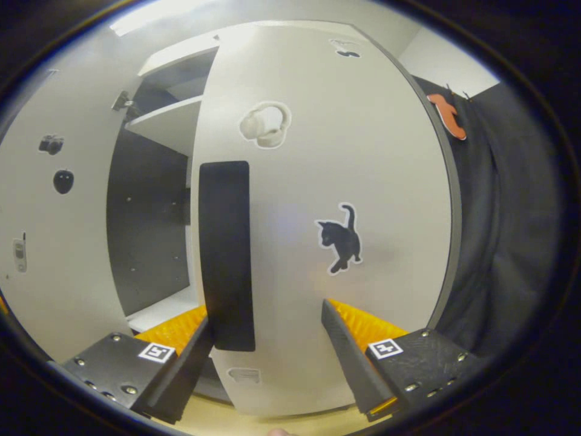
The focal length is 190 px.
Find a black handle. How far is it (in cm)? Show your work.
Pixel: (225, 254)
Edge pixels: (200, 257), (251, 255)
Apparent size = √((251 − 200)² + (257 − 255)²) = 51 px
Actual size ≈ 3.1 cm
Distance = focal length × actual size ÷ apparent size = 190 × 3.1 ÷ 51 = 11.5 cm
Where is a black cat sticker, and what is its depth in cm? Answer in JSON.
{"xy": [341, 237], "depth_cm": 13.7}
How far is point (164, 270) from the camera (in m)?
0.39
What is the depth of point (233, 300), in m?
0.11
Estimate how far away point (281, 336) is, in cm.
14.1
